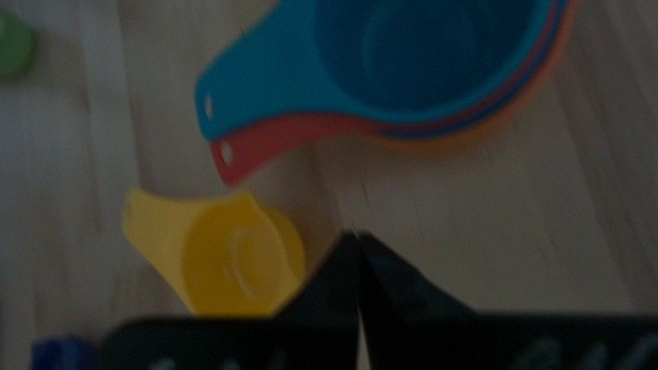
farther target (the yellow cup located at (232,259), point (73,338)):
point (73,338)
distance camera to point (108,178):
0.250 metres
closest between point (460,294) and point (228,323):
point (228,323)
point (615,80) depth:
0.135 metres
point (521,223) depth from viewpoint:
0.144 metres
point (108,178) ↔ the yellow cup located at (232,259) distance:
0.135 metres
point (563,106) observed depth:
0.141 metres
